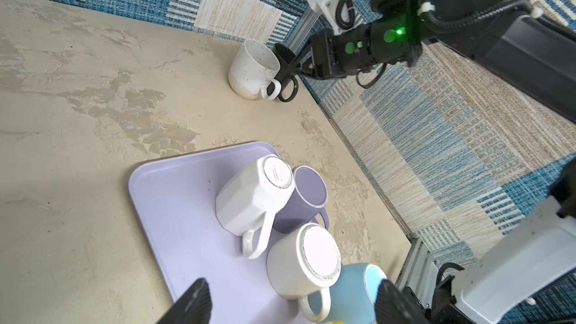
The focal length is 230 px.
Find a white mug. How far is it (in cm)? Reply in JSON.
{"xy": [303, 257], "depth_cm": 30.7}
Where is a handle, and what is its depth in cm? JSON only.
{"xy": [326, 302], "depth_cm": 30.9}
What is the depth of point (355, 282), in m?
0.322
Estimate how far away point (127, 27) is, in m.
0.441
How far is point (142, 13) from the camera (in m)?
0.497
